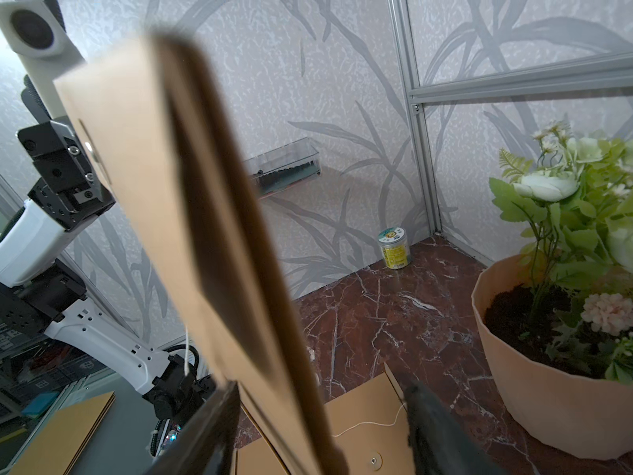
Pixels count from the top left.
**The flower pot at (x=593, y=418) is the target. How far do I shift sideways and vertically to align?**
283 mm right / 190 mm down

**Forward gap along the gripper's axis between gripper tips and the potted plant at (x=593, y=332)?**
160 mm

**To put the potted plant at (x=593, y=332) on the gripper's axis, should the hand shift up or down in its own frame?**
down

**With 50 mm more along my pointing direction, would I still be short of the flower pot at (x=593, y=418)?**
yes

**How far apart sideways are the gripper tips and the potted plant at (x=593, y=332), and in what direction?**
301 mm right

